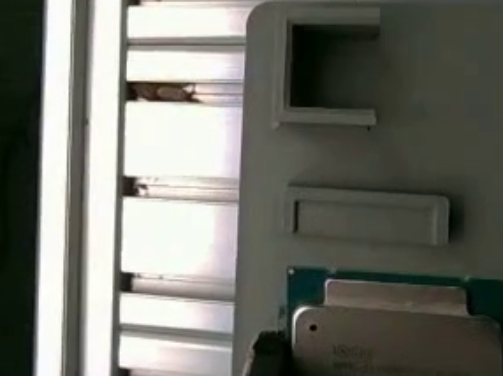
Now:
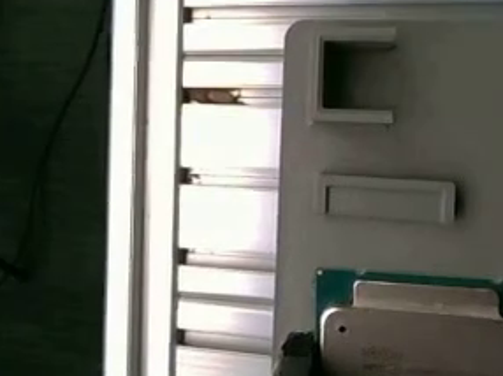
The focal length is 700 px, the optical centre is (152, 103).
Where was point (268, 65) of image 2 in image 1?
[227, 56]
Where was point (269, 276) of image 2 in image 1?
[227, 306]
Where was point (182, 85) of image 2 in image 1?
[126, 79]
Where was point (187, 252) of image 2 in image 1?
[131, 276]
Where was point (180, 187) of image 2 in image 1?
[123, 199]
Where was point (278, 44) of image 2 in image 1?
[240, 31]
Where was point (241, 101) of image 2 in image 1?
[196, 98]
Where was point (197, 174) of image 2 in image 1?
[144, 185]
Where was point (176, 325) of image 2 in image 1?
[118, 364]
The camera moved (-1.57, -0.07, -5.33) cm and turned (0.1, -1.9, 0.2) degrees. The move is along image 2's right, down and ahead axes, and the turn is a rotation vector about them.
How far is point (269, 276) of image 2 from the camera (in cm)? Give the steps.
Match in image 1: (227, 306)
Lens distortion: small
Corrected for the turn = (227, 306) rotated by (-0.1, 1.9, -0.2) degrees = (251, 308)
Shift in y = 308 - 276 = 32 px
Pixels from centre = 308 - 103 = 205 px
Depth = (focal length * move down - pixels from centre * move ahead) / shift = (700 * (-0.07) - 205 * (-5.33)) / 32 = (-49 - (-1092.65)) / 32 = 1043.65 / 32 = 32.6 cm
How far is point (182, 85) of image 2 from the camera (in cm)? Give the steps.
Match in image 1: (126, 79)
Lens distortion: small
Corrected for the turn = (126, 79) rotated by (-0.1, 1.9, -0.2) degrees = (149, 80)
Shift in x = 149 - 182 = -33 px
Pixels from centre = 149 - 152 = -3 px
Depth = (focal length * move right - pixels from centre * move ahead) / shift = (700 * (-1.57) - (-3) * (-5.33)) / (-33) = (-1099 - 15.99) / (-33) = -1114.99 / (-33) = 33.8 cm
